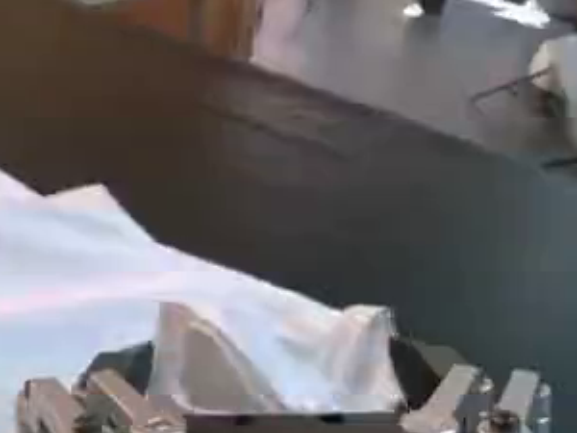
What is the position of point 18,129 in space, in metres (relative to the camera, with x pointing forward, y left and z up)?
(0.415, 0.185, 0.059)

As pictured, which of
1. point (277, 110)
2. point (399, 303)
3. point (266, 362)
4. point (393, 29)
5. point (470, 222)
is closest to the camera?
point (266, 362)

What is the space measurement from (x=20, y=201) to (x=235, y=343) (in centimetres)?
13.9

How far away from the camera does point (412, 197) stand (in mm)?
438

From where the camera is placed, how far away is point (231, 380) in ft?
0.789

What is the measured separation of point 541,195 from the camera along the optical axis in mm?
479

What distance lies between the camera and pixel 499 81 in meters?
3.696

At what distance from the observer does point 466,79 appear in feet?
11.835

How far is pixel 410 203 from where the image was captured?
0.432 m

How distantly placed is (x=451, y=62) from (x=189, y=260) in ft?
12.357

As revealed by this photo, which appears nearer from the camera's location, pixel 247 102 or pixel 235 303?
pixel 235 303

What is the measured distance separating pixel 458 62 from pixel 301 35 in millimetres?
974

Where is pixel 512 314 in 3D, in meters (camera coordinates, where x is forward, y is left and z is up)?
(0.346, -0.119, -0.052)

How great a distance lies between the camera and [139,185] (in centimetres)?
38.4

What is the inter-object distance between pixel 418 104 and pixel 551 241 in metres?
2.761

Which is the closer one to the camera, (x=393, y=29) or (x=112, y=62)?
(x=112, y=62)

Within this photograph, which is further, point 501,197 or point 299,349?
point 501,197

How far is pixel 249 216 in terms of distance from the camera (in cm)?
37.9

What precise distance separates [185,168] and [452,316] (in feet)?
0.632

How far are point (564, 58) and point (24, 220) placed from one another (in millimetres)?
3407

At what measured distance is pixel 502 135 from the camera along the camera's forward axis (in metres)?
2.999

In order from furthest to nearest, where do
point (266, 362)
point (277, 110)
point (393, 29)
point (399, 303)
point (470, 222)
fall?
1. point (393, 29)
2. point (277, 110)
3. point (470, 222)
4. point (399, 303)
5. point (266, 362)

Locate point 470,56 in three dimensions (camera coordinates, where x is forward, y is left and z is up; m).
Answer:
(4.018, -1.140, 1.007)
